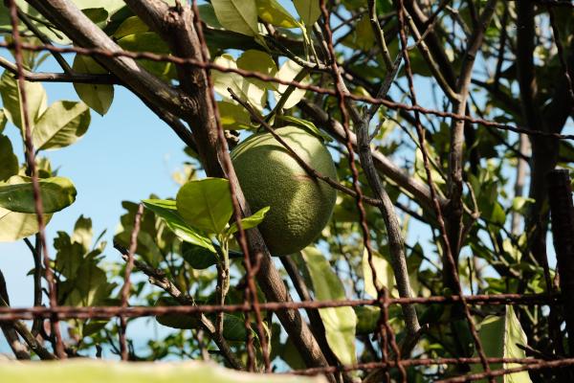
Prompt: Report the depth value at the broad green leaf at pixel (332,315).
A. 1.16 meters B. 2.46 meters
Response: A

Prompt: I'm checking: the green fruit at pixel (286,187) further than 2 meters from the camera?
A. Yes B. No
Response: B

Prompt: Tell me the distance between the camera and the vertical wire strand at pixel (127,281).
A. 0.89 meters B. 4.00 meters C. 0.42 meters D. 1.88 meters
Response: A

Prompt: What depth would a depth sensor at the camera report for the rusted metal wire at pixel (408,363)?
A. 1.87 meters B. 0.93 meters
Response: B

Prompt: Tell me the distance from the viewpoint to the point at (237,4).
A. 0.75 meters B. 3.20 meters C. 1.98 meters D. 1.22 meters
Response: D

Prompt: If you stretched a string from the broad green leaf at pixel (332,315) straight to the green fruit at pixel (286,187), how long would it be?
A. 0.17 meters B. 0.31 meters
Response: A

